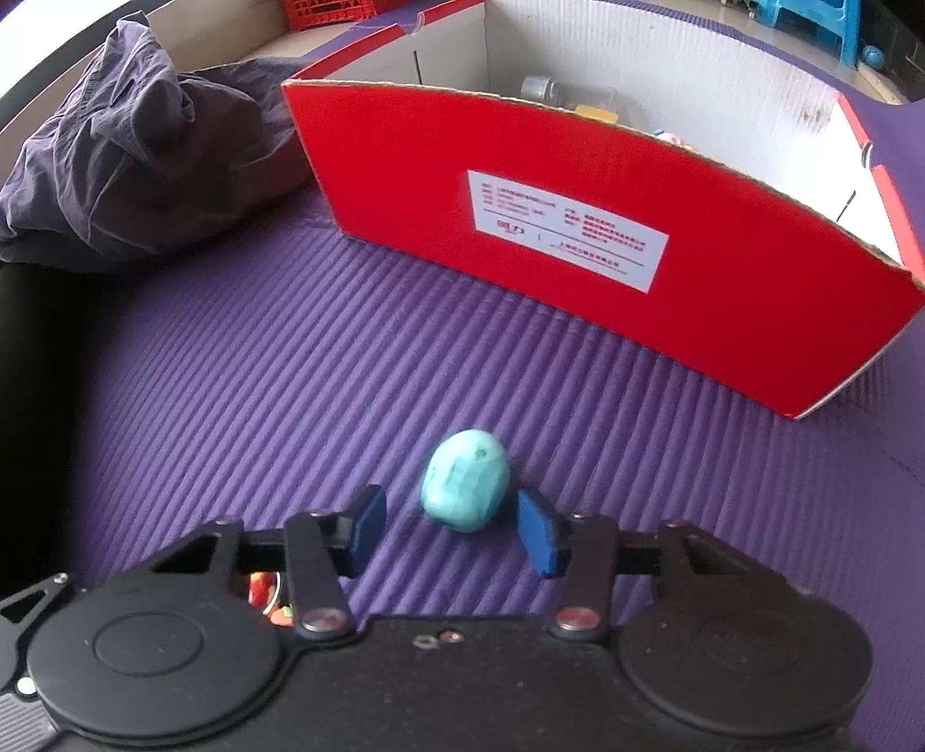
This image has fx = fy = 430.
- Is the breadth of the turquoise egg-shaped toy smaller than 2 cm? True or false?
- False
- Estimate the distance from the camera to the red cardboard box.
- About 16.5 cm.
